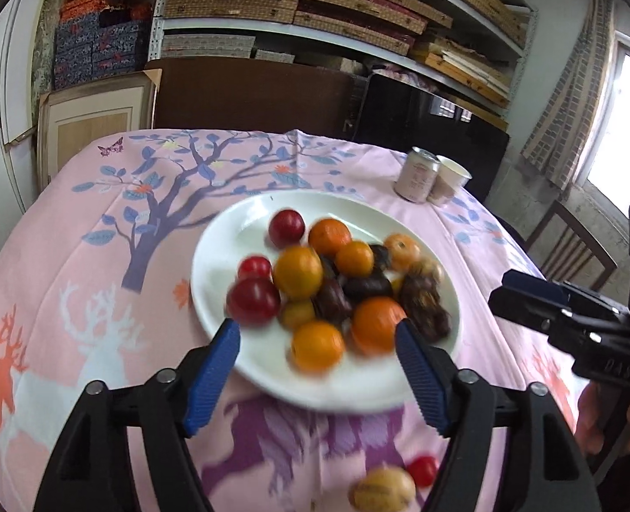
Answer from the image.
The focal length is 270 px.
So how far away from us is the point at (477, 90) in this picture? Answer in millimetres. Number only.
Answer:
1010
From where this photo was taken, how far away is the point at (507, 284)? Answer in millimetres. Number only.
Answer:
167
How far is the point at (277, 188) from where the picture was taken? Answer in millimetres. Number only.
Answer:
383
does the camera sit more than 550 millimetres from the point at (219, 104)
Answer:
Yes.
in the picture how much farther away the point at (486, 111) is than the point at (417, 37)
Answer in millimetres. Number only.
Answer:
159
